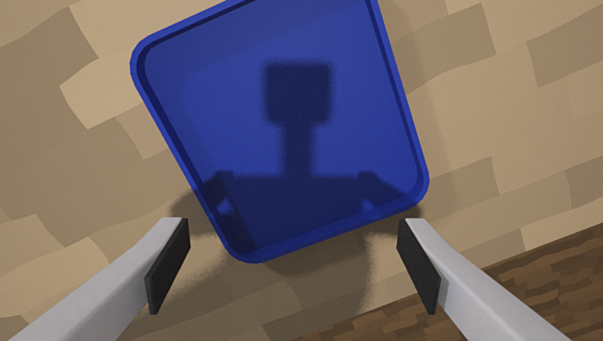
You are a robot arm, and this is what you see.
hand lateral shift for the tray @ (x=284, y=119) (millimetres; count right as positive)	-7
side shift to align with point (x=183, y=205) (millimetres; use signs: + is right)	-82
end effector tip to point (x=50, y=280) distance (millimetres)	257
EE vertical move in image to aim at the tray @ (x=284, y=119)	up
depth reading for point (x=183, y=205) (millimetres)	262
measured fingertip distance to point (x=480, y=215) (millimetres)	201
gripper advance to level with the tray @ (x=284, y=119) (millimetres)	127
